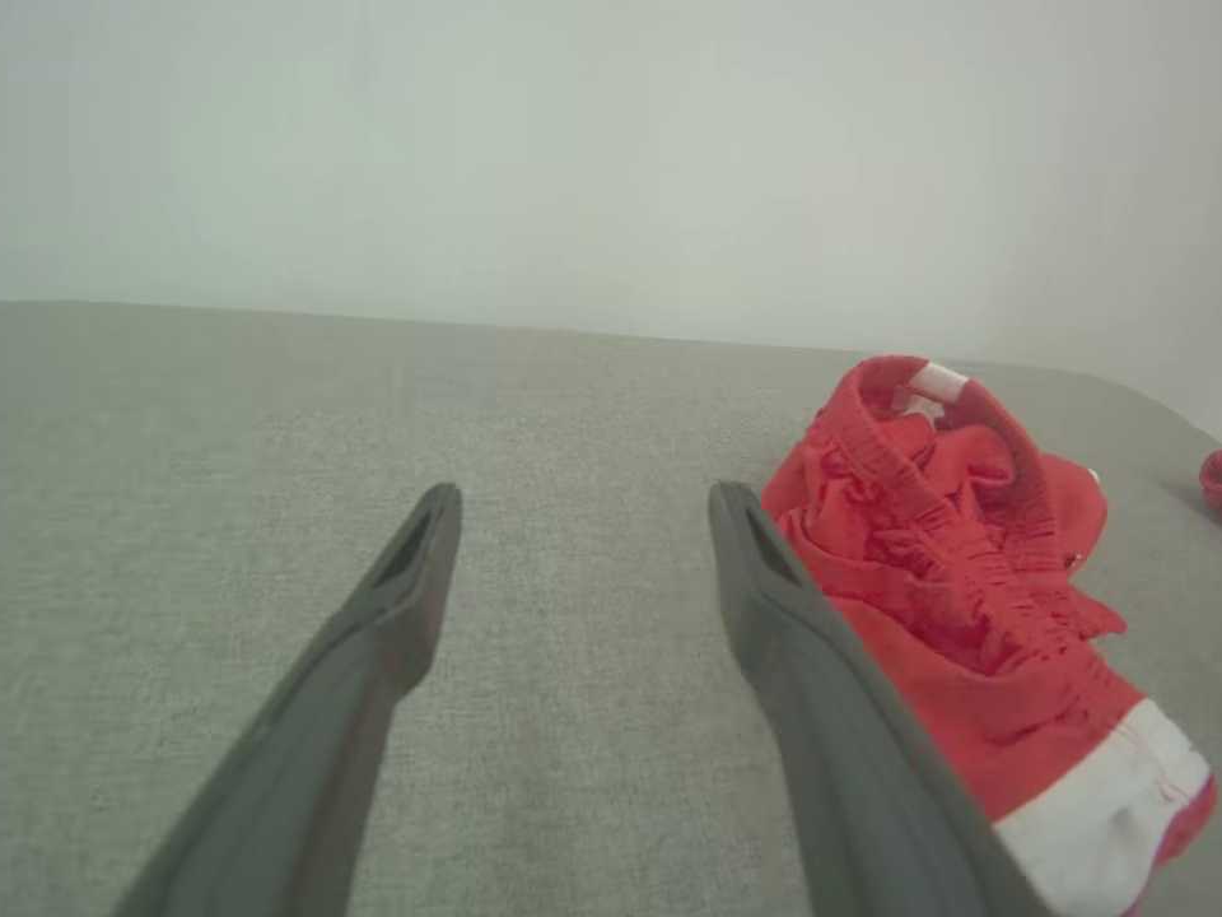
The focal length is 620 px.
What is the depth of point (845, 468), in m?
0.237
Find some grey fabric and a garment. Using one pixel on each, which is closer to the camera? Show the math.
Grey fabric: pixel (94, 488), depth ≈ 24.1 cm
Garment: pixel (937, 520), depth ≈ 21.7 cm
Comparison: 21.7 < 24.1
Closer: garment
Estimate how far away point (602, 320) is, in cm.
62.4
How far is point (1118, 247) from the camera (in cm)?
68.5
